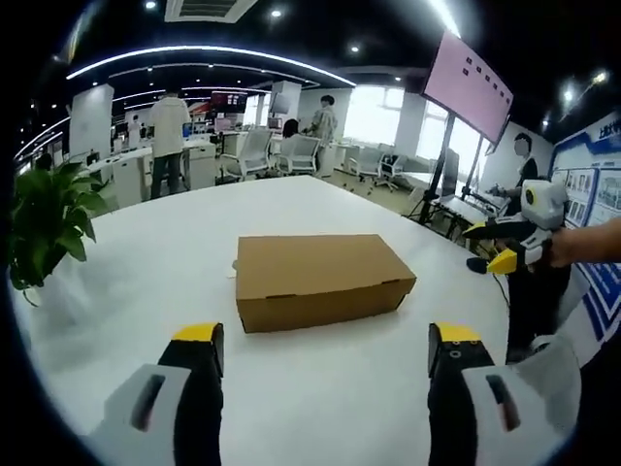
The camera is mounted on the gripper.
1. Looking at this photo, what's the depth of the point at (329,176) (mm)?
4291 millimetres.
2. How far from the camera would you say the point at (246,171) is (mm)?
2136 millimetres.
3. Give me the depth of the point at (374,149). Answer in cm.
354.1 centimetres.
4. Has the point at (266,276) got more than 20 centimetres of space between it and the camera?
Yep.
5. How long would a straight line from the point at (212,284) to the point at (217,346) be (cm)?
31.5 centimetres.
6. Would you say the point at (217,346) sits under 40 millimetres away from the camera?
Nope.
